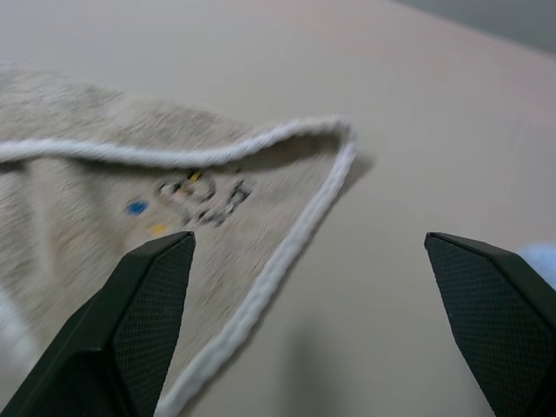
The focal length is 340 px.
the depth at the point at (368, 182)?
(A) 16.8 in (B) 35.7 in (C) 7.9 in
C
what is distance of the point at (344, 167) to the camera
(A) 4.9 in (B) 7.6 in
B
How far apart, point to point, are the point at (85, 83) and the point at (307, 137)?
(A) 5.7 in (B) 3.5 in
A
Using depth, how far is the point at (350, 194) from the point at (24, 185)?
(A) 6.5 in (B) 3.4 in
A
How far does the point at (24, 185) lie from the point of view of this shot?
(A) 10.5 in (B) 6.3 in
B
